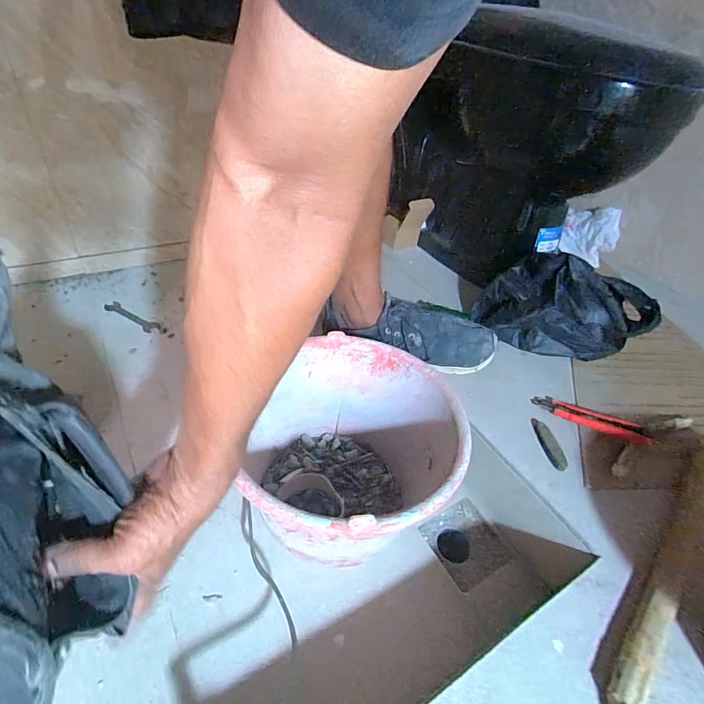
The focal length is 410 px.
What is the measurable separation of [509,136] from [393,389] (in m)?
0.647

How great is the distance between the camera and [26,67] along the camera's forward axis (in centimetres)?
72.5

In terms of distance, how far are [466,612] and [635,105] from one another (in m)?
0.790

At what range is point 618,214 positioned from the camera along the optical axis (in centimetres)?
106.7

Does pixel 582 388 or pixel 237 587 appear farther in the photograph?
pixel 582 388

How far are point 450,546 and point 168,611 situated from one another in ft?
1.217

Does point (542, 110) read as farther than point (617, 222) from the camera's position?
No

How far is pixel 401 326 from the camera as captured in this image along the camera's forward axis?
649 mm

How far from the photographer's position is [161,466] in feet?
1.124

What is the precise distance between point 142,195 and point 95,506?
81.4cm

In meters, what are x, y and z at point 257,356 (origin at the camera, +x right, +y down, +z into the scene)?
(-0.061, 0.003, 0.269)

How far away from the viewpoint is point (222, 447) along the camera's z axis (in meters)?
0.303

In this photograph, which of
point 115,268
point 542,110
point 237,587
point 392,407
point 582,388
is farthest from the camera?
point 115,268

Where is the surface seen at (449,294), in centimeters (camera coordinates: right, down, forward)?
(21.4, -12.6, 90.5)

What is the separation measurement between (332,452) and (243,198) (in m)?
0.480

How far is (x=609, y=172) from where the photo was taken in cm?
74.3

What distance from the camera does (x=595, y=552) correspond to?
48.3cm

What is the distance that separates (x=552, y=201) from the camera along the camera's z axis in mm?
824

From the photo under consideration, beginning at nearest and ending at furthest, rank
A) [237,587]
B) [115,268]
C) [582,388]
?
[237,587]
[582,388]
[115,268]

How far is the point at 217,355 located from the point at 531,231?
77.3 cm

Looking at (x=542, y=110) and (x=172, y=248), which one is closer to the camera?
(x=542, y=110)

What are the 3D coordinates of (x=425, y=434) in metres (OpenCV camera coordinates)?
(0.099, 0.111, 0.556)

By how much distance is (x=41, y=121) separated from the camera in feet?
2.552
